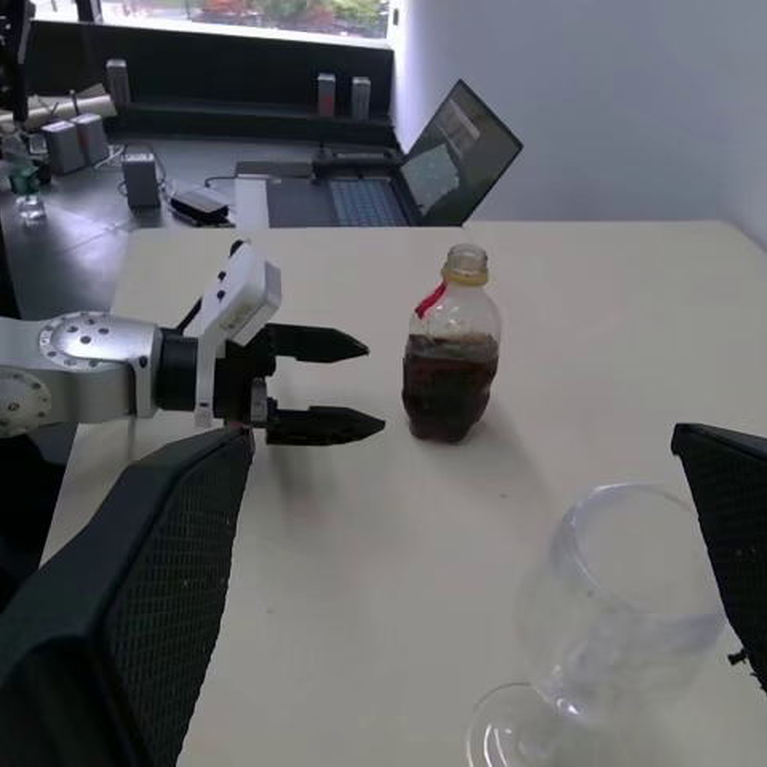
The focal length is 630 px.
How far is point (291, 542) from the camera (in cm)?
40.5
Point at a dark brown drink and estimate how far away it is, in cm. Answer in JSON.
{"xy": [446, 371], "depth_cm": 43.8}
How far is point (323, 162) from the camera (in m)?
1.110
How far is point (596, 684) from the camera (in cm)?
22.0
